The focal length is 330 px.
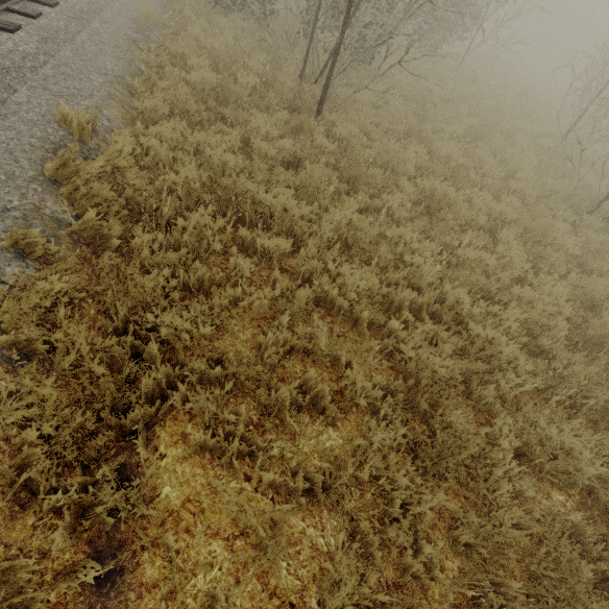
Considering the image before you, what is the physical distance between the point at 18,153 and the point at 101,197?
3.66 ft

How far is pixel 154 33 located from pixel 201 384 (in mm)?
9339

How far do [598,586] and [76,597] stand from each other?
4.18 metres

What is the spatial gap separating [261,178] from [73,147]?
223 centimetres

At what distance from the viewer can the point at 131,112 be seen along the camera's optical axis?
5.27 meters

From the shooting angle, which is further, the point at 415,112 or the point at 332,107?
the point at 415,112

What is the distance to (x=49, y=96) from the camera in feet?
15.1

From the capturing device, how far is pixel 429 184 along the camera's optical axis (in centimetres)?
671

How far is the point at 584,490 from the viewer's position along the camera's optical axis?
12.1 feet

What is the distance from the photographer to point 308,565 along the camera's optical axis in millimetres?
2530

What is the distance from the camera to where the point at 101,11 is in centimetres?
754

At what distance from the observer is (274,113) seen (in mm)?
7441

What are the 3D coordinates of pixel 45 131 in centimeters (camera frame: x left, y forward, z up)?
(323, 407, 216)

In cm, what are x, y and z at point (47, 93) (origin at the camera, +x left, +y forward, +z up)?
(367, 464, 301)

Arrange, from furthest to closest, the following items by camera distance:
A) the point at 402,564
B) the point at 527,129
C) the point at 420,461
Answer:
the point at 527,129 > the point at 420,461 > the point at 402,564

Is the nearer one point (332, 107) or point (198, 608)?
point (198, 608)

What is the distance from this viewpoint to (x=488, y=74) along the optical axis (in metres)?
20.5

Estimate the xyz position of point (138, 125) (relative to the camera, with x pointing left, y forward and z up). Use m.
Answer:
(2.54, 5.00, 2.73)

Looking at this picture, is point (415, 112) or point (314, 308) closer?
point (314, 308)

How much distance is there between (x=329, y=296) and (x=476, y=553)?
2.72m

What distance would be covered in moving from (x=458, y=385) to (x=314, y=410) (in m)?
1.74

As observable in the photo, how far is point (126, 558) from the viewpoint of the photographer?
7.43ft

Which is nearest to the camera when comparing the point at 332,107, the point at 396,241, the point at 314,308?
the point at 314,308
